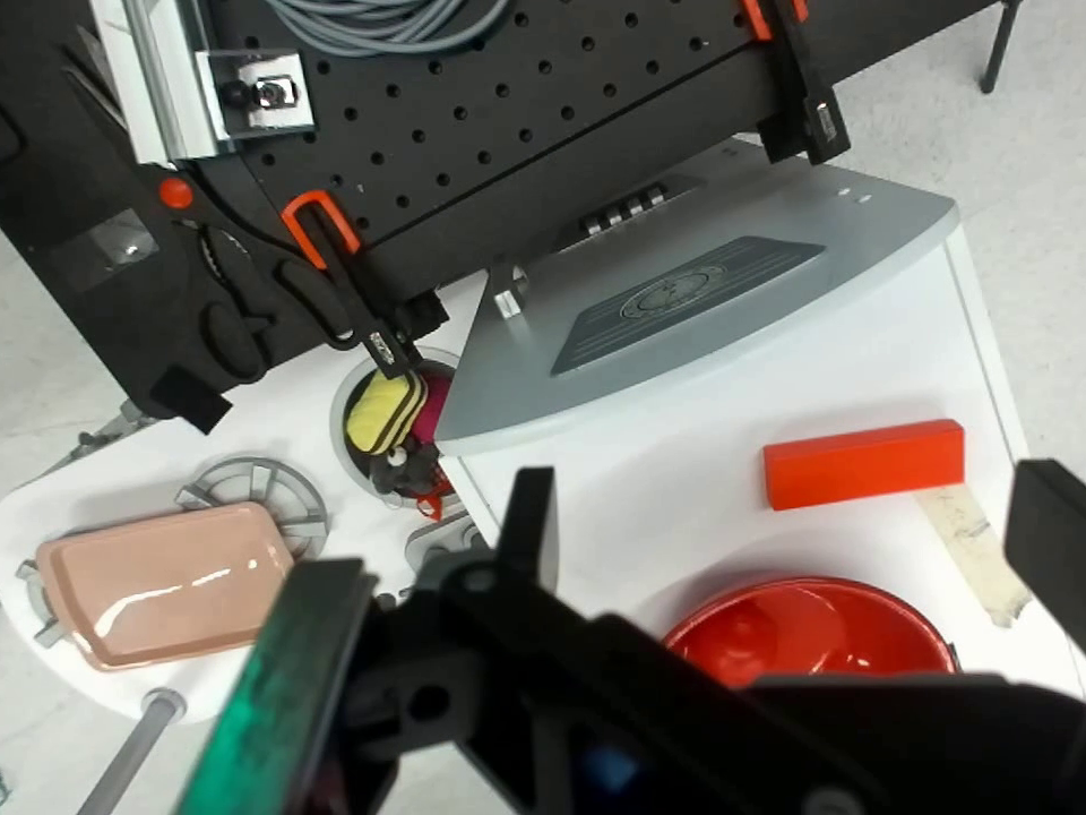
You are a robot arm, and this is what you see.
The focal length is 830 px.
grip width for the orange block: 31 mm
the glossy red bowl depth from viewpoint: 415 mm
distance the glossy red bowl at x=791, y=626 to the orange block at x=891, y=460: 98 mm
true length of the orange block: 93 mm
